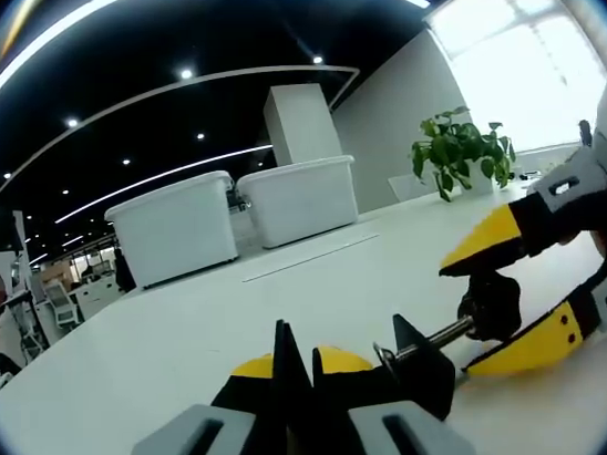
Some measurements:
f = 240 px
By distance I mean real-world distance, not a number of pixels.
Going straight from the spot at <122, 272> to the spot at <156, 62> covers 2.29 m.
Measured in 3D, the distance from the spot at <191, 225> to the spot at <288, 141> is 2.64 m.
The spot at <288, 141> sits 3.02 m from the camera.
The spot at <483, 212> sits 0.40 m from the camera.
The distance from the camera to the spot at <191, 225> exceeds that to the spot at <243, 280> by 0.22 m.
